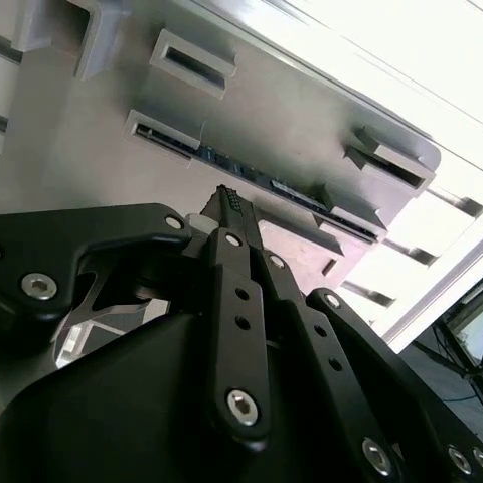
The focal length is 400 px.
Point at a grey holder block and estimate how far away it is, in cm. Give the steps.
Pixel: (198, 67)
Endpoints: (155, 46), (226, 79)
Size in the image = √((226 − 155)² + (79 − 46)²) = 78 px
True size ≈ 3.4 cm
Distance from the camera = focal length × true size / size in the image = 400 × 3.4 / 78 = 17.4 cm
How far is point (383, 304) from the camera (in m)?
0.274
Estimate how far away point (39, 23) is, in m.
0.157
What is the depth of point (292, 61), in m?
0.191
